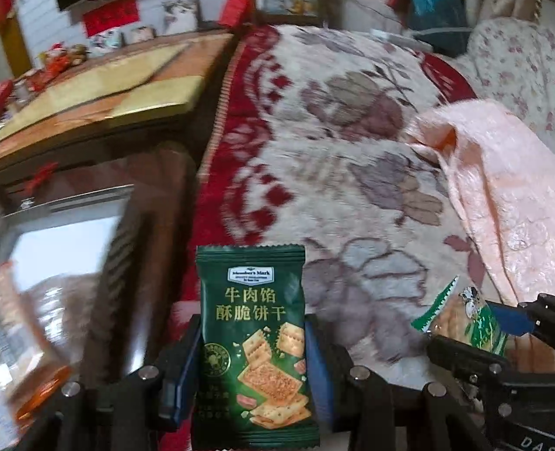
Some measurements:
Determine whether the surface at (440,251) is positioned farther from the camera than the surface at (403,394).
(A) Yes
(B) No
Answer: A
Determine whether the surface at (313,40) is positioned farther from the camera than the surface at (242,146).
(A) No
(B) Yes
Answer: B
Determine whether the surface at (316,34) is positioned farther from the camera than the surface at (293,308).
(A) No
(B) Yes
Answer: B
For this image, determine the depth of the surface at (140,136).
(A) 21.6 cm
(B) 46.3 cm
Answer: B
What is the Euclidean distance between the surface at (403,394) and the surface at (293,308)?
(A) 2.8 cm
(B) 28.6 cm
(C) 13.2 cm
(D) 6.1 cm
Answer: D
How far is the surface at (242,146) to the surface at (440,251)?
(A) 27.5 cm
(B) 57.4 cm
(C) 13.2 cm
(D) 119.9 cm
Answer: A
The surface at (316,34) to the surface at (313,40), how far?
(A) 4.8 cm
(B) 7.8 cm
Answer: A
